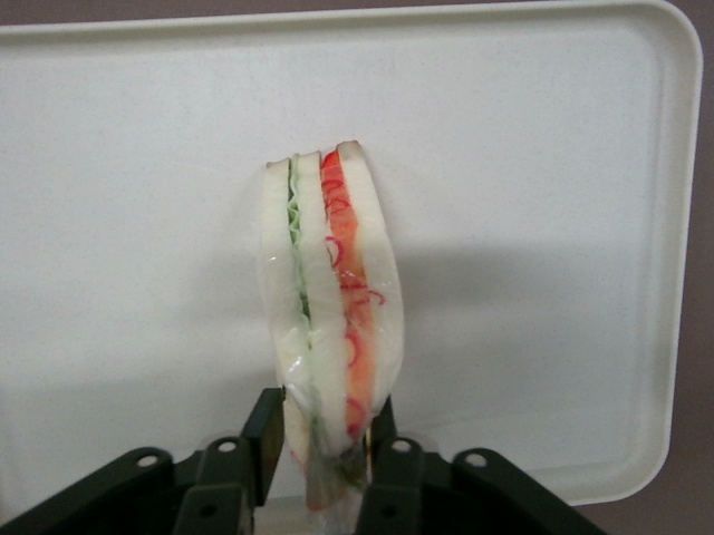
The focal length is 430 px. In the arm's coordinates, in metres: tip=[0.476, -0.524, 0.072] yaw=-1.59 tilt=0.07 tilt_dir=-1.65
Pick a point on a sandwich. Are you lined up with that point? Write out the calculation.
Sandwich: pixel (330, 323)
Where the gripper would land: (327, 411)
Error right in the image ≈ 0.001 m
Error up in the image ≈ 0.038 m
Image right, in the arm's axes = (cos(yaw), sin(yaw)) = (cos(-1.59), sin(-1.59)) = (-0.019, -1.000)
Image up, in the arm's axes = (-sin(yaw), cos(yaw)) = (1.000, -0.019)
Move = error right * image right + error up * image up = 0.001 * (-0.019, -1.000) + 0.038 * (1.000, -0.019) = (0.038, -0.002) m
New position = tip + move = (0.476, -0.524) + (0.038, -0.002) = (0.514, -0.526) m
Length of the move = sqrt(0.038^2 + (-0.002)^2) = 0.038 m
Lined up (within 0.02 m)? 0.038 >= 0.02, so no
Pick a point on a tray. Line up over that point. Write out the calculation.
Tray: pixel (536, 168)
Where the gripper would land: (327, 411)
Error right in the image ≈ 0.107 m
Error up in the image ≈ 0.094 m
Image right, in the arm's axes = (cos(yaw), sin(yaw)) = (cos(-1.59), sin(-1.59)) = (-0.019, -1.000)
Image up, in the arm's axes = (-sin(yaw), cos(yaw)) = (1.000, -0.019)
Move = error right * image right + error up * image up = 0.107 * (-0.019, -1.000) + 0.094 * (1.000, -0.019) = (0.092, -0.109) m
New position = tip + move = (0.476, -0.524) + (0.092, -0.109) = (0.568, -0.633) m
Length of the move = sqrt(0.092^2 + (-0.109)^2) = 0.143 m
Lined up before moving (within 0.02 m)? 0.143 >= 0.02, so no
